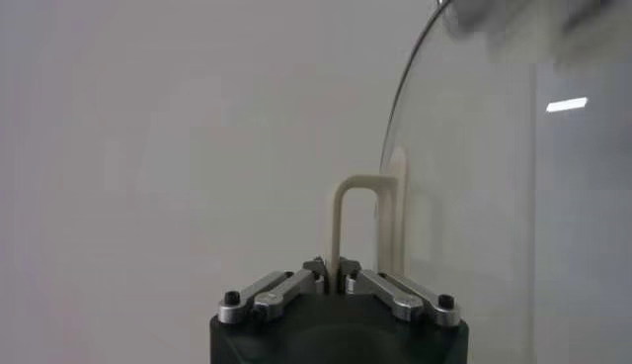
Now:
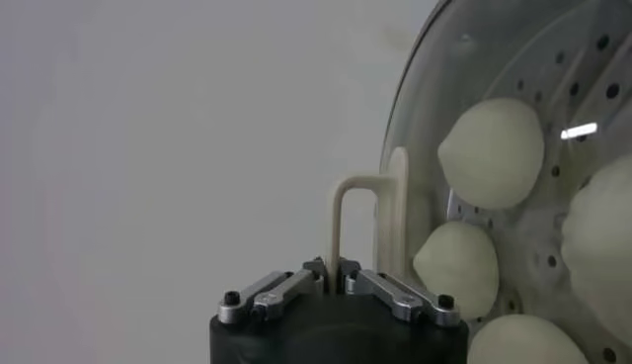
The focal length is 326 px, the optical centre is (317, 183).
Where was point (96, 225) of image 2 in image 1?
[183, 29]
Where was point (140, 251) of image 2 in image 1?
[222, 47]
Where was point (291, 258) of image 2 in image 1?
[351, 40]
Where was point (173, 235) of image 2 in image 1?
[247, 31]
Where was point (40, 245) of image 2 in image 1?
[142, 51]
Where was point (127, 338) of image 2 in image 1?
[220, 118]
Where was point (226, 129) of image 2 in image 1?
out of view
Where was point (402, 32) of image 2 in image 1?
out of view
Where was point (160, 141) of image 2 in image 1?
out of view
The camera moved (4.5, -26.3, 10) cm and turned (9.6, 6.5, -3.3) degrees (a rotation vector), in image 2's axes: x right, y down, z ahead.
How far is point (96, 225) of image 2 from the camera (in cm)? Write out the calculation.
In image 1: (183, 29)
Lens distortion: small
With the camera's turn undone = (183, 29) rotated by (-9.6, -6.5, 3.3) degrees = (156, 77)
Shift in y = 77 - 225 = -148 px
Pixels from centre = 77 - 183 = -106 px
Depth = (focal length × move down - pixels from centre × move ahead) / shift = (326 × (-26.3) - (-106) × 10) / (-148) = (-8573.8 - (-1060)) / (-148) = -7513.8 / (-148) = 50.8 cm
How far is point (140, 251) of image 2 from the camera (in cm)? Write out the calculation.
In image 1: (222, 47)
Lens distortion: small
With the camera's turn undone = (222, 47) rotated by (-9.6, -6.5, 3.3) degrees = (193, 98)
Shift in y = 98 - 251 = -153 px
Pixels from centre = 98 - 183 = -85 px
Depth = (focal length × move down - pixels from centre × move ahead) / shift = (326 × (-26.3) - (-85) × 10) / (-153) = (-8573.8 - (-850)) / (-153) = -7723.8 / (-153) = 50.5 cm
